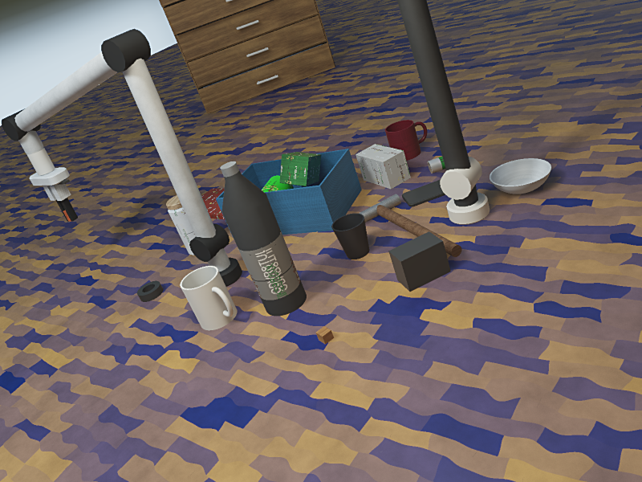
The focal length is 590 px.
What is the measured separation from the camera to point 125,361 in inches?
46.73

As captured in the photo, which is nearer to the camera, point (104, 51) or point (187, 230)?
point (104, 51)

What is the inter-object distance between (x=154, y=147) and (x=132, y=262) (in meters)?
1.171

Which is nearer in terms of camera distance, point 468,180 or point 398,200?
point 468,180

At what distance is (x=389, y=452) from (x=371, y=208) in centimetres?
68.8

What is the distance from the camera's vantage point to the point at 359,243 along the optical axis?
122.5cm

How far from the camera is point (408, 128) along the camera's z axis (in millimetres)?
1577

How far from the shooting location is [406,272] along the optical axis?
3.498 ft

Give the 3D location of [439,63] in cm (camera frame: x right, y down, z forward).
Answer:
(22.1, -33.1, 109.2)

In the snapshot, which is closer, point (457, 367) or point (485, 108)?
point (457, 367)

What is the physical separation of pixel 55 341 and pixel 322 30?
6.588 feet

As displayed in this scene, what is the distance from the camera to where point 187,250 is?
4.992 feet

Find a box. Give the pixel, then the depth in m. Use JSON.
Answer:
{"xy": [300, 169], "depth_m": 1.399}

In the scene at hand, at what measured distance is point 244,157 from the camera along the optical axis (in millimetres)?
2108

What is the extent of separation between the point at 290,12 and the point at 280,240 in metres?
1.968

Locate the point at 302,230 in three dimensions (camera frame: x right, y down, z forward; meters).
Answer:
(-0.046, -0.025, 1.432)

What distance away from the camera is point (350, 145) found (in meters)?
1.861

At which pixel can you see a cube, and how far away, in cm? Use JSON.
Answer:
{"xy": [324, 335], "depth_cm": 102.3}

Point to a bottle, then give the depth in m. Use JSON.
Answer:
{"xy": [261, 243], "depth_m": 1.076}

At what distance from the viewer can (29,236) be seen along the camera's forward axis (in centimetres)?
210.3
